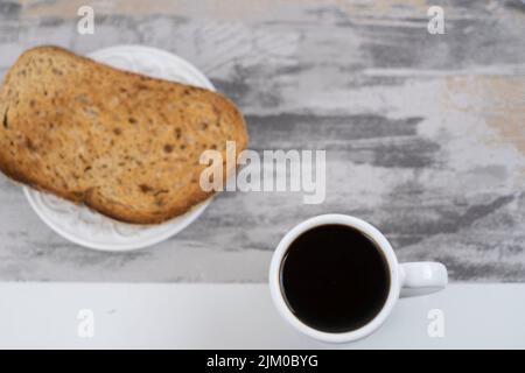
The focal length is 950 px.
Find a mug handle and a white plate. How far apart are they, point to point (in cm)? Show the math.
Mug handle: pixel (422, 278), depth ≈ 55.3 cm
White plate: pixel (98, 223), depth ≈ 64.6 cm
Difference in the image plane ≈ 20.7 cm
Depth difference = 64.6 − 55.3 = 9.3 cm
Total distance = √(difference in the image plane² + depth difference²) = √(20.7² + 9.3²) = 22.7 cm
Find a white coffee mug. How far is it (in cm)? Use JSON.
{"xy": [398, 278], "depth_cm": 55.3}
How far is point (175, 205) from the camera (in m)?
0.640
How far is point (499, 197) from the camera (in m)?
0.687
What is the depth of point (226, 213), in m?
0.672
